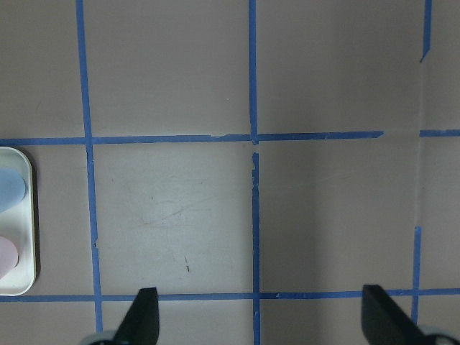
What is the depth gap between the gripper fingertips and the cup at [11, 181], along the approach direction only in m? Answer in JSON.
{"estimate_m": 0.296}
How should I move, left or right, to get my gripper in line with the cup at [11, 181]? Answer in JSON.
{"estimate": "left"}
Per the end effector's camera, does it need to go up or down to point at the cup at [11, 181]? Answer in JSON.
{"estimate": "up"}
